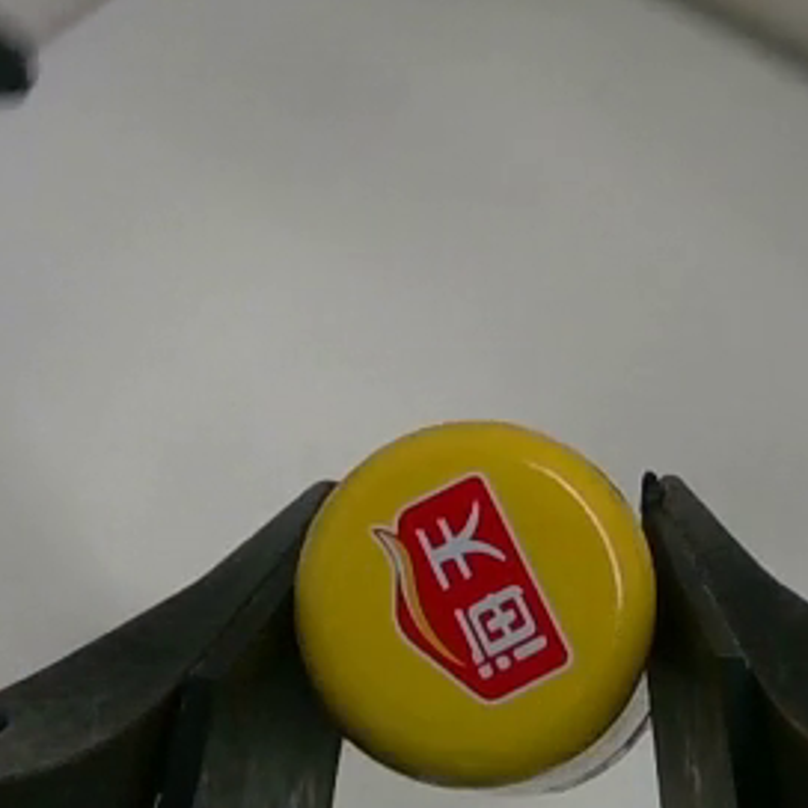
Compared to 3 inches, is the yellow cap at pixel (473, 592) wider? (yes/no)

no

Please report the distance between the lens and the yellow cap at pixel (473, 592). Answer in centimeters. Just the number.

10.4

